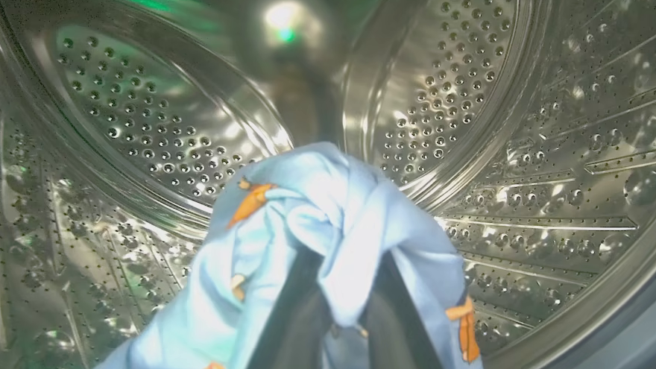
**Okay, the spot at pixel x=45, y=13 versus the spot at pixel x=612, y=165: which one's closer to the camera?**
spot at pixel x=612, y=165

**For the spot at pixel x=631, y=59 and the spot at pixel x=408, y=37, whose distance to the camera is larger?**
spot at pixel x=408, y=37

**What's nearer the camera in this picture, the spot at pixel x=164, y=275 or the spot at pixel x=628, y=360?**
spot at pixel x=628, y=360

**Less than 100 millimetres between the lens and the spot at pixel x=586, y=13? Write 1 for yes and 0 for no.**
0

